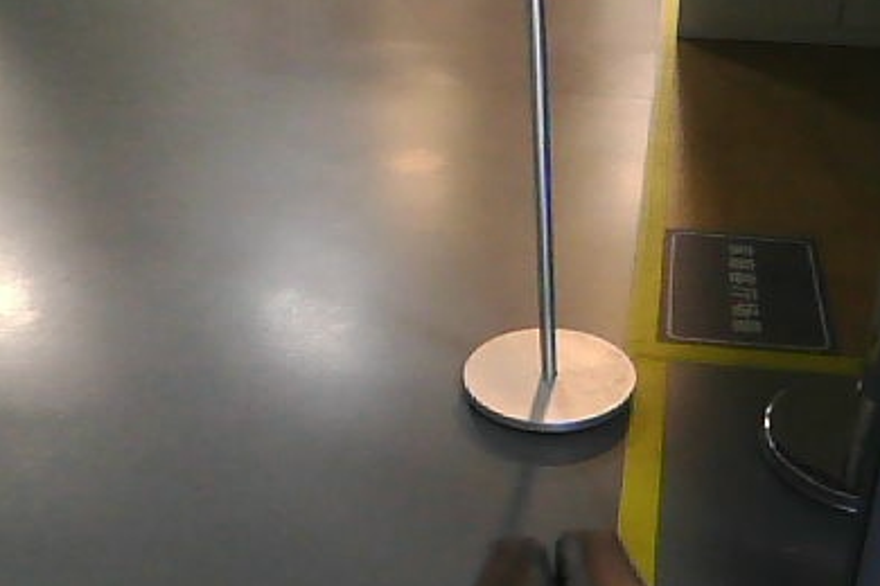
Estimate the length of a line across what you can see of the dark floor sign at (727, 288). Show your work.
Real span: about 28.1 cm
Opposite edges: (667, 284), (823, 296)
Span in the image = sqrt((823 - 667)^2 + (296 - 284)^2) = 156 px
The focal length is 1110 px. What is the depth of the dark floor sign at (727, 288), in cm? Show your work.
Depth = focal length * real span / span in the image = 1110 * 28.1 / 156 = 199.9 cm
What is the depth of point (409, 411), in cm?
170.4
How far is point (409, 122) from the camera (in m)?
2.757
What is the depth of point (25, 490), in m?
1.544
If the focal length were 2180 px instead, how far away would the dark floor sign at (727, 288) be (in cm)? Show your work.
Depth = focal length * real span / span in the image = 2180 * 28.1 / 156 = 392.7 cm
